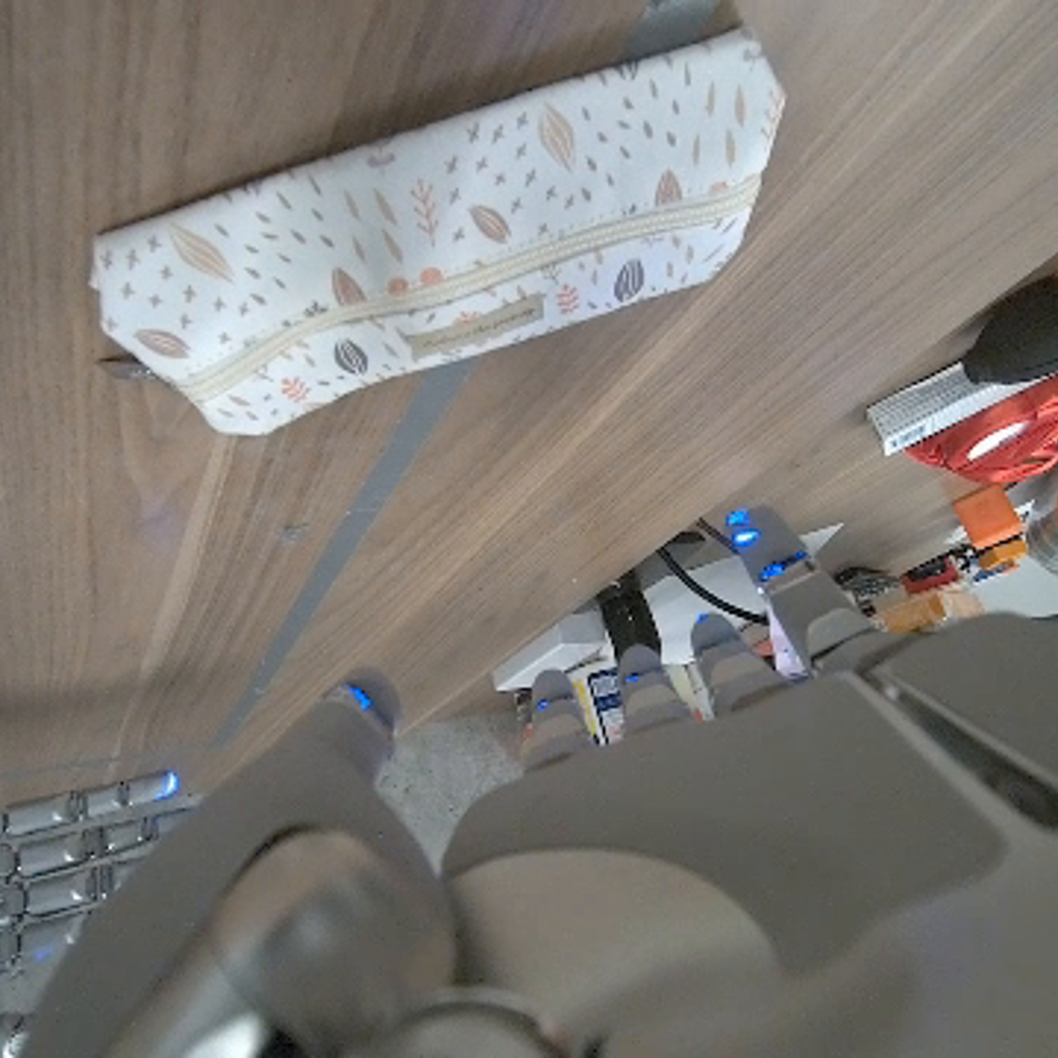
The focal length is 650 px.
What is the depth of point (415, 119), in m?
0.181
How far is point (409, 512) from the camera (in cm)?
36.8
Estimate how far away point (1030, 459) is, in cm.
54.2
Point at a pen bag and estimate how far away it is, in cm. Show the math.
Position in the image: (439, 251)
Opposite edges: (131, 351), (773, 131)
Apparent size = sqrt((773 - 131)^2 + (351 - 131)^2) = 679 px
Physical size: about 20.1 cm
Depth = focal length * physical size / apparent size = 650 * 20.1 / 679 = 19.2 cm
